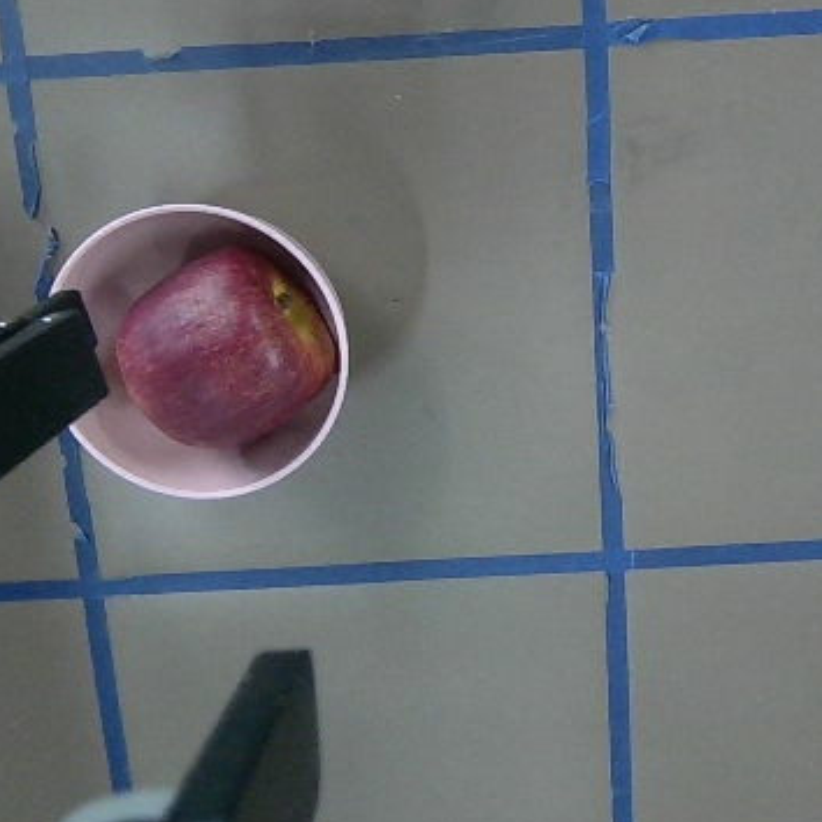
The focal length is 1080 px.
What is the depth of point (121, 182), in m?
0.461
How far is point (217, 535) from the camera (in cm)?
49.4
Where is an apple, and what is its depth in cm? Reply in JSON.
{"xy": [224, 347], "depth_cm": 41.6}
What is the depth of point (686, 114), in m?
0.455
